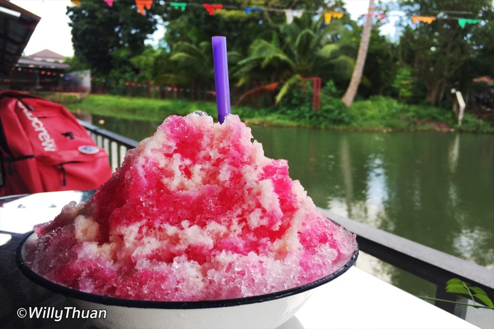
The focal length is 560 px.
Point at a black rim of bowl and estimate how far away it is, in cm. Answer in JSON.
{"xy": [171, 304], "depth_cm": 27.2}
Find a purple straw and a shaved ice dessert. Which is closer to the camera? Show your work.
Purple straw: at (221, 77), depth: about 38.4 cm
Shaved ice dessert: at (191, 223), depth: about 31.8 cm
Depths: 31.8 < 38.4
Closer: shaved ice dessert
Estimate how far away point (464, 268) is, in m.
0.54
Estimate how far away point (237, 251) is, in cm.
30.8
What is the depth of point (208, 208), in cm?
32.0
